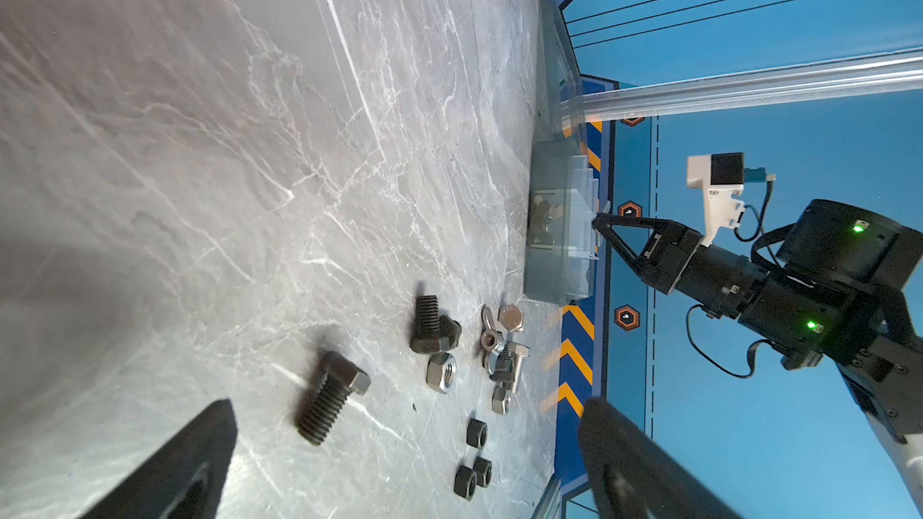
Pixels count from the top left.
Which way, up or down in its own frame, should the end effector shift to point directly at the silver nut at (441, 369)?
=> Down
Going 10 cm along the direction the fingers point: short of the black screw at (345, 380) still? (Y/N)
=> N
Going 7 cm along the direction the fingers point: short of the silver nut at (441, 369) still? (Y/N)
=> Y
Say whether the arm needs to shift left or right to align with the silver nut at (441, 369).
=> Right
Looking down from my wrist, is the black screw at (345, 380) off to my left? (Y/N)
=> Y
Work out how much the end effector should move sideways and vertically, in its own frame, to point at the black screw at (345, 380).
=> Left: 2.7 cm; down: 4.5 cm
